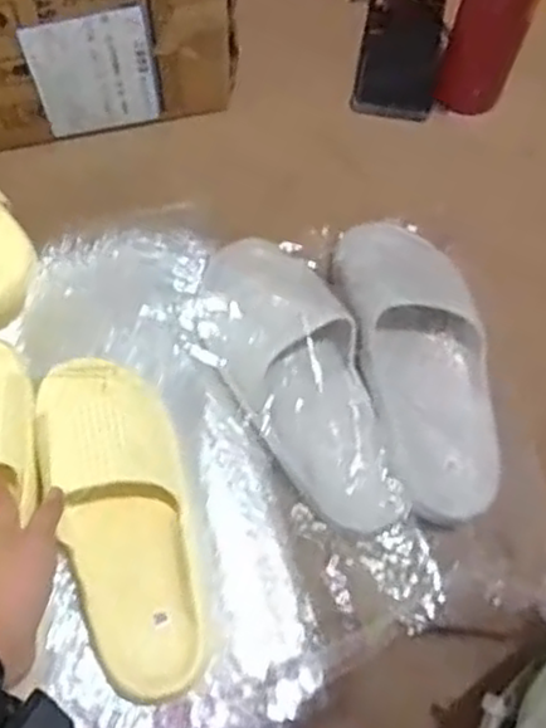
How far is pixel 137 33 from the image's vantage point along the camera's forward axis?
694 mm

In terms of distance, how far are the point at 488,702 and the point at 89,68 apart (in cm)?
57.5

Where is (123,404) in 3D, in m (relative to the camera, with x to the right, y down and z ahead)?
(-0.122, 0.032, 0.690)

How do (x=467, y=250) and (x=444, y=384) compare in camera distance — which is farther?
(x=467, y=250)

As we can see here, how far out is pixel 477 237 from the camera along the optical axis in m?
0.766

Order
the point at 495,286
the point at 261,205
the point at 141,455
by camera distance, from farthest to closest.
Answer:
the point at 261,205
the point at 495,286
the point at 141,455

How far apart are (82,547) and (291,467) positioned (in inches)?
6.65

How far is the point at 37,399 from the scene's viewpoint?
2.230 feet

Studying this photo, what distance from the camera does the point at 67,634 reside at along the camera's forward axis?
0.638 metres

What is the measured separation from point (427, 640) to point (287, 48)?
55.7cm

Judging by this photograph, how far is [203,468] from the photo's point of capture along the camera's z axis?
2.249ft

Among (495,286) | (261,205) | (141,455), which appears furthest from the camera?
(261,205)

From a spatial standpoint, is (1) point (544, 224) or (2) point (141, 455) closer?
(2) point (141, 455)

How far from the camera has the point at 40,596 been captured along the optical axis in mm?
522

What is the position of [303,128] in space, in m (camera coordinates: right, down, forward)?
(0.030, -0.229, 0.812)

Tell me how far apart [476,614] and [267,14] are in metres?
0.593

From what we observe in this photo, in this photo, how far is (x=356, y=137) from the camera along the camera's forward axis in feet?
2.620

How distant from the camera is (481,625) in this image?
0.667m

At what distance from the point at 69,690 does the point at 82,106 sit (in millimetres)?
497

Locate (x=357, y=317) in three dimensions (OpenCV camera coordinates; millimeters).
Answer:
(66, -39, 684)

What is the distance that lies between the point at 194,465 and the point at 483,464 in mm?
220

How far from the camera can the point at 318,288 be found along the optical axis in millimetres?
703
